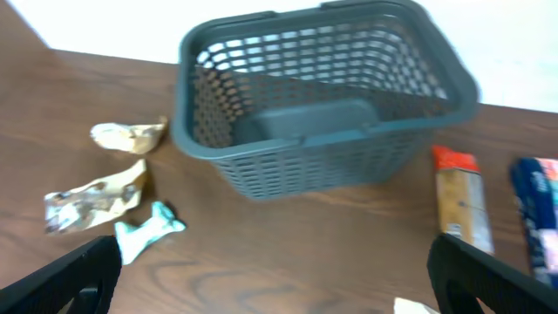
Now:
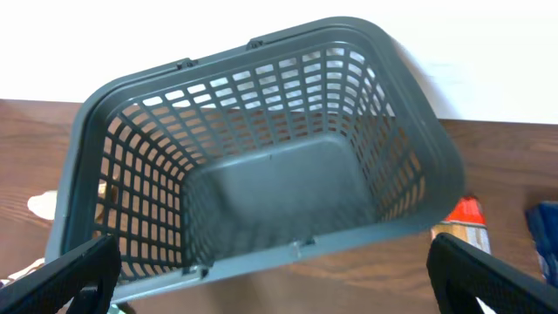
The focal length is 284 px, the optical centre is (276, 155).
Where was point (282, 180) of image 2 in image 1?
[317, 130]
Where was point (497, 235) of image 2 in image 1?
[487, 184]
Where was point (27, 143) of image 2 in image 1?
[80, 87]
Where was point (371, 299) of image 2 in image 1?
[388, 223]
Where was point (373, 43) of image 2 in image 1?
[414, 15]
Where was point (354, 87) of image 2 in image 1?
[389, 54]
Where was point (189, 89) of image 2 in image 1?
[265, 37]
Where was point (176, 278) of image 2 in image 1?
[281, 142]
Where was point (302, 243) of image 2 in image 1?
[369, 125]
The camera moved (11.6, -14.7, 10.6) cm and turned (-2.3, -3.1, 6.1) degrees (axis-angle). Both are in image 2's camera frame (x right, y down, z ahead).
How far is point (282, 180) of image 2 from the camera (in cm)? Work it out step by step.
Match in image 1: (317, 130)
Lens distortion: small
With the camera's turn undone = (317, 130) rotated by (2.3, 3.1, -6.1) degrees = (329, 113)
Disparity in y = 113 - 180 = -67 px
Pixels from centre = 113 - 155 = -42 px
Depth = (focal length * move down - pixels from centre * move ahead) / disparity = (284 * (-14.7) - (-42) * 10.6) / (-67) = (-4174.8 - (-445.2)) / (-67) = -3729.6 / (-67) = 55.7 cm
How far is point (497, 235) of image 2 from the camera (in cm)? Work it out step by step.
Match in image 1: (487, 184)
Lens distortion: small
With the camera's turn undone = (487, 184) rotated by (2.3, 3.1, -6.1) degrees = (513, 149)
Disparity in y = 149 - 235 = -86 px
Pixels from centre = 149 - 155 = -6 px
Depth = (focal length * move down - pixels from centre * move ahead) / disparity = (284 * (-14.7) - (-6) * 10.6) / (-86) = (-4174.8 - (-63.6)) / (-86) = -4111.2 / (-86) = 47.8 cm
